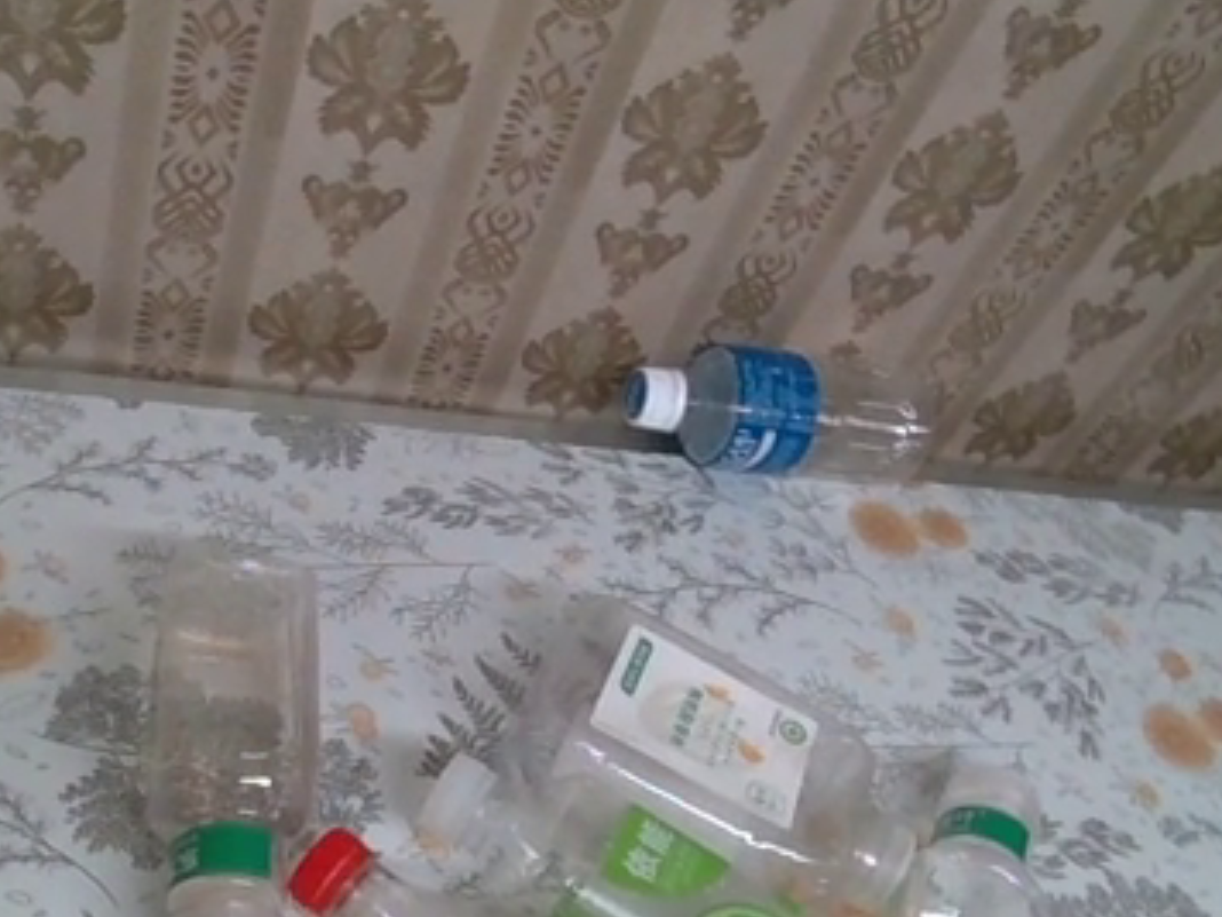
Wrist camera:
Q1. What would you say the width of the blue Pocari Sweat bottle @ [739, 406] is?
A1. About 2.4 inches, judging by the image.

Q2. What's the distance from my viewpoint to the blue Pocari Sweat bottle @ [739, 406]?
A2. I'd estimate 26.0 inches.

